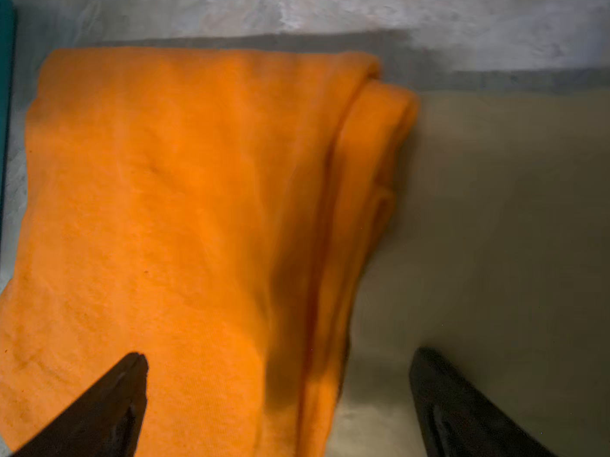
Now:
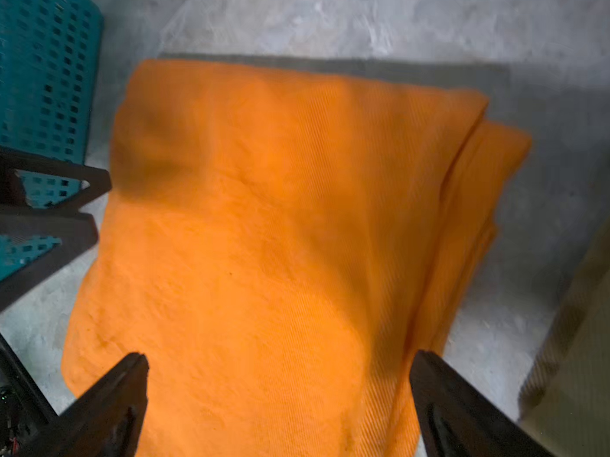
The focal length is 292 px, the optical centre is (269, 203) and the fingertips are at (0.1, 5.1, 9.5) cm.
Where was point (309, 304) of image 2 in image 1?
[224, 295]
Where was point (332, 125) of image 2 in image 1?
[236, 102]
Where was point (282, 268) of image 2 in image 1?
[197, 260]
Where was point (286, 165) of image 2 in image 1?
[194, 149]
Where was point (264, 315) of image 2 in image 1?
[181, 312]
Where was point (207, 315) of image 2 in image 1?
[127, 320]
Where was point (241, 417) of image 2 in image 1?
[164, 426]
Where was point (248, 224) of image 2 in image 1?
[161, 217]
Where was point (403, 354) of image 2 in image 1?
[311, 338]
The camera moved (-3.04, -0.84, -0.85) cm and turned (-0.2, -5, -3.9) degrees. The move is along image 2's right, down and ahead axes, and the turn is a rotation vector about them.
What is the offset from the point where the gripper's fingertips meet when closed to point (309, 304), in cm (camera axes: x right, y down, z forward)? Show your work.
In image 1: (224, 295)
Lens distortion: small
Corrected for the turn = (224, 295) rotated by (0.2, 5, 3.9) degrees = (244, 291)
Shift in x = 244 − 309 = -65 px
Pixels from centre = 244 − 269 = -25 px
Depth = (focal length × move right − pixels from centre × move ahead) / shift = (292 × (-3.04) − (-25) × (-0.85)) / (-65) = (-887.68 − 21.25) / (-65) = -908.93 / (-65) = 14.0 cm
Right of the camera ≈ 1.9 cm
Down from the camera ≈ 4.5 cm
From the fingertips = (right, down, depth) − fingertips = (1.9, 4.5, 14.0) − (0.1, 5.1, 9.5) = (1.8, -0.6, 4.5) cm
Between the fingers? no
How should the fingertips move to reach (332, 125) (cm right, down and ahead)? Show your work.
In image 1: (236, 102)
Lens distortion: small
Corrected for the turn = (236, 102) rotated by (0.2, 5, 3.9) degrees = (269, 100)
Shift in x = 269 − 332 = -63 px
Pixels from centre = 269 − 269 = 0 px
Depth = (focal length × move right − pixels from centre × move ahead) / shift = (292 × (-3.04) − 0 × (-0.85)) / (-63) = (-887.68 − 0) / (-63) = -887.68 / (-63) = 14.1 cm
Right of the camera ≈ 3.0 cm
Down from the camera ≈ -3.5 cm
From the fingertips = (right, down, depth) − fingertips = (3.0, -3.5, 14.1) − (0.1, 5.1, 9.5) = (2.9, -8.6, 4.6) cm
Between the fingers? no
